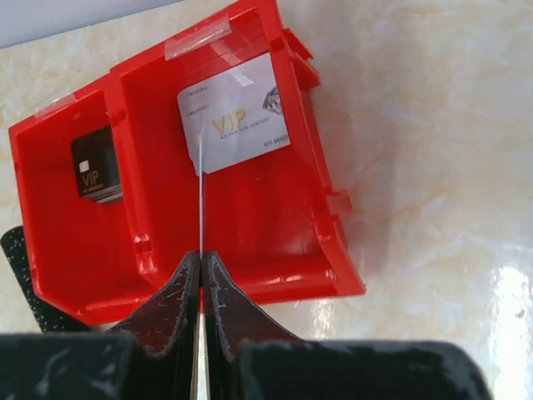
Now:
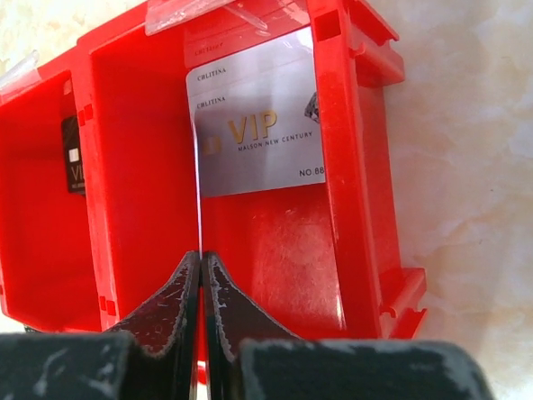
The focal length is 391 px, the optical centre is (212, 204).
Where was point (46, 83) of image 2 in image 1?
[78, 103]
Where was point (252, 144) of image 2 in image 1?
[230, 133]
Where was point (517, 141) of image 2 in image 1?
[386, 111]
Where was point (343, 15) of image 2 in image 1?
[284, 40]
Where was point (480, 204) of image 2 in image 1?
[374, 151]
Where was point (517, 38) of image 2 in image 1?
[376, 55]
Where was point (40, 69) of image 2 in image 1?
[75, 93]
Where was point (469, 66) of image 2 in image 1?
[354, 73]
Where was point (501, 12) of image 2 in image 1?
[366, 42]
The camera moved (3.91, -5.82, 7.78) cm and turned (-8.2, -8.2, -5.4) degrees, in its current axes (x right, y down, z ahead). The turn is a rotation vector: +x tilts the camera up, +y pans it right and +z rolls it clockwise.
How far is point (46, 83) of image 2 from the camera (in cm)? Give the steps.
In image 1: (78, 103)
Lens distortion: small
Without the rotation = (78, 103) rotated by (8.2, 8.2, 5.4) degrees = (146, 36)
Shift in x = 146 - 46 = 100 px
Pixels from centre = 146 - 212 = -66 px
Depth = (focal length × move right - pixels from centre × move ahead) / shift = (391 × 3.91 - (-66) × 7.78) / 100 = (1528.81 - (-513.48)) / 100 = 2042.29 / 100 = 20.4 cm
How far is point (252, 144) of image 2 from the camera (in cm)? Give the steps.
In image 1: (230, 133)
Lens distortion: small
Without the rotation = (230, 133) rotated by (8.2, 8.2, 5.4) degrees = (298, 76)
Shift in y = 76 - 144 = -68 px
Pixels from centre = 76 - 204 = -128 px
Depth = (focal length × move down - pixels from centre × move ahead) / shift = (391 × (-5.82) - (-128) × 7.78) / (-68) = (-2275.62 - (-995.84)) / (-68) = -1279.78 / (-68) = 18.8 cm
